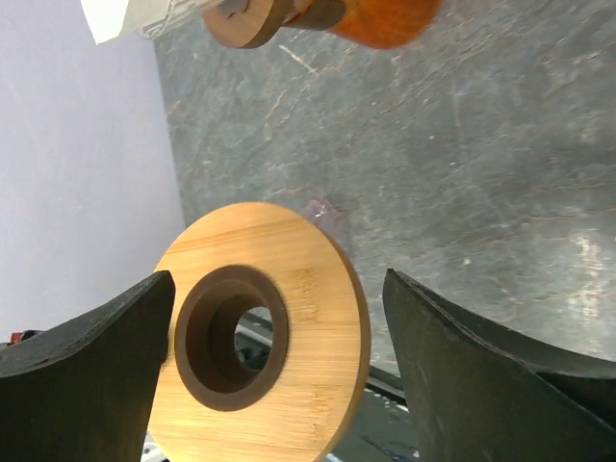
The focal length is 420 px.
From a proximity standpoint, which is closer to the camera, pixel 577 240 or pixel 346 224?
pixel 577 240

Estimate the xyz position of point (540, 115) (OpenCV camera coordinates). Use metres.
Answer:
(0.140, -0.070, 0.259)

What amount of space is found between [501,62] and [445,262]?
0.483 feet

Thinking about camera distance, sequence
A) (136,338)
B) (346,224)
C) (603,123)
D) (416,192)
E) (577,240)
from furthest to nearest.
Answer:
(346,224) → (416,192) → (577,240) → (603,123) → (136,338)

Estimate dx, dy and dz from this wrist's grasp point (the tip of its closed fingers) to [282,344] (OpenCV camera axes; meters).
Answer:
(0.001, 0.027, 0.014)

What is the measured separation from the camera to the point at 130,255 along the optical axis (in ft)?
2.40

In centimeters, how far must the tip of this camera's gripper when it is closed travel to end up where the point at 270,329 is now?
44.2

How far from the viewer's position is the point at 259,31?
8.80 inches

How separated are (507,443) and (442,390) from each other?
26mm

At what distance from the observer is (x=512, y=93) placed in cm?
26.8

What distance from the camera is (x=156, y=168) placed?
0.75 meters

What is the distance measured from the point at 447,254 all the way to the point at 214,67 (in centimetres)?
39.2

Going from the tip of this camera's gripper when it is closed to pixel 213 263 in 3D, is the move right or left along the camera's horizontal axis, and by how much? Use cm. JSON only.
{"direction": "left", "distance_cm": 3.2}

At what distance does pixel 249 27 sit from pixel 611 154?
211 mm

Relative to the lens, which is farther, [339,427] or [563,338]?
[563,338]

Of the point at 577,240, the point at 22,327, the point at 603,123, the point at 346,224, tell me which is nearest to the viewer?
the point at 603,123

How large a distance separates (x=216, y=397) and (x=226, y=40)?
0.20m

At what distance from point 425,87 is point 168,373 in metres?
0.26

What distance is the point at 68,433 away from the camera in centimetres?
7.3

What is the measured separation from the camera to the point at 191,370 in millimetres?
180

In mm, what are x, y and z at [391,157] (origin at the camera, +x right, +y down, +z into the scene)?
(69, -61, 351)

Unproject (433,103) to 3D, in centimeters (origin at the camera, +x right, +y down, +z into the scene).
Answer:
(9.2, -9.4, 31.1)

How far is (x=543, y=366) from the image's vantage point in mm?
67

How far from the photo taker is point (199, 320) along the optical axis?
19.0 centimetres

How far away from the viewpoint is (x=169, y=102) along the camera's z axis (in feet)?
2.23

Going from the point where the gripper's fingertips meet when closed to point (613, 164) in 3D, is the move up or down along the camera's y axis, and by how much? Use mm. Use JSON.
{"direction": "up", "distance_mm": 55}

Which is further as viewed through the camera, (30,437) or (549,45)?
(549,45)
